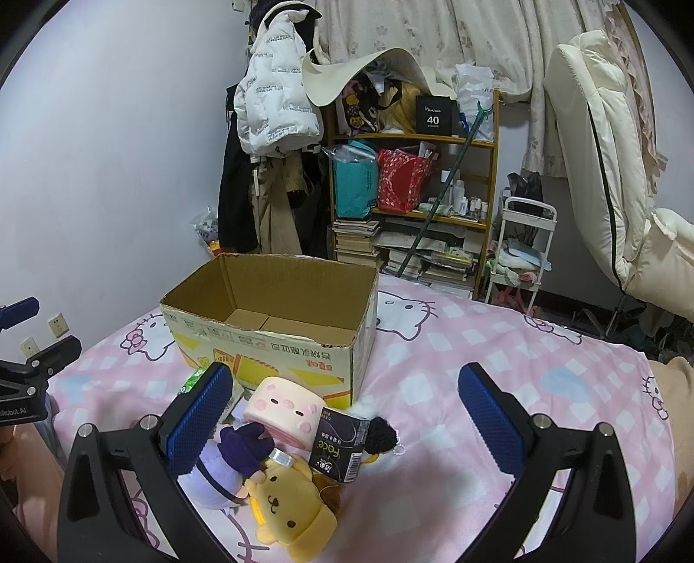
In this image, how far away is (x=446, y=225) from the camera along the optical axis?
1048mm

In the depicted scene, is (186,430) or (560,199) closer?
(186,430)

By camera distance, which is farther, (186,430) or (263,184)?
(263,184)

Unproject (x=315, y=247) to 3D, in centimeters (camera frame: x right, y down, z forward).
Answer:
(-15.0, -19.9, 131.6)

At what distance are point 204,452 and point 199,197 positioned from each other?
4.191ft

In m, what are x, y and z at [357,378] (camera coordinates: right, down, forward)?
(0.012, 0.093, 0.261)

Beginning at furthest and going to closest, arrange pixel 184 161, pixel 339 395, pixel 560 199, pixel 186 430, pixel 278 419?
1. pixel 184 161
2. pixel 560 199
3. pixel 339 395
4. pixel 278 419
5. pixel 186 430

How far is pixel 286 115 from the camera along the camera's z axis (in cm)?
74.5

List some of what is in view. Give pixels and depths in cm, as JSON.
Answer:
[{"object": "cluttered wooden shelf", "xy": [416, 186], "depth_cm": 99.1}, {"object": "white cart", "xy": [521, 255], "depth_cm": 81.6}, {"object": "purple plush", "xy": [226, 467], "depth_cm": 17.7}, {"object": "pink pig cushion", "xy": [284, 409], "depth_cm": 22.7}, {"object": "dark tissue pack", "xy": [341, 448], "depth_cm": 20.4}, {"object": "pink cartoon-cat bedsheet", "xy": [456, 346], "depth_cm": 36.5}]

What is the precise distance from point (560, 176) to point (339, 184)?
0.97m

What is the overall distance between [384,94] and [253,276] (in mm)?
918

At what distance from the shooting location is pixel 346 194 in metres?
1.06

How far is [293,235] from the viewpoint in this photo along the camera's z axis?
3.986ft

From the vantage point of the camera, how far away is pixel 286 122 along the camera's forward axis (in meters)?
0.74

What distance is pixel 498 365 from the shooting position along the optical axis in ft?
1.05

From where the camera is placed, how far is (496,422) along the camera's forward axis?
68mm

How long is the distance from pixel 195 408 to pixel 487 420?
9.7 centimetres

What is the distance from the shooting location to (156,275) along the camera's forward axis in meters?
1.06
